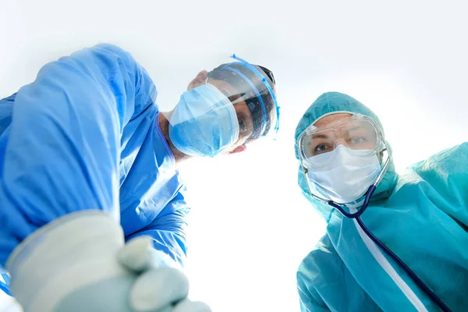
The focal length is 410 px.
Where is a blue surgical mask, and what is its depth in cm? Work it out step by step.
Pixel: (203, 122)
Edge pixels: (190, 155), (217, 88)
Size in pixels = √((217 - 190)² + (155 - 88)²) = 72 px
Actual size ≈ 14.4 cm
Depth = focal length · actual size / size in pixels = 410 · 14.4 / 72 = 82.0 cm
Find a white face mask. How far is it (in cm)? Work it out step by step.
Pixel: (345, 175)
Edge pixels: (312, 186), (379, 163)
Size in pixels = √((379 - 312)² + (186 - 163)²) = 71 px
Actual size ≈ 13.1 cm
Depth = focal length · actual size / size in pixels = 410 · 13.1 / 71 = 75.6 cm
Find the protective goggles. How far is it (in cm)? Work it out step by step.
Pixel: (337, 136)
Edge pixels: (299, 149), (380, 130)
Size in pixels = √((380 - 299)² + (149 - 130)²) = 83 px
Actual size ≈ 16.7 cm
Depth = focal length · actual size / size in pixels = 410 · 16.7 / 83 = 82.5 cm
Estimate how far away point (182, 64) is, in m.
0.982
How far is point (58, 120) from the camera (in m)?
0.457
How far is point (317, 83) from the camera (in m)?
1.017
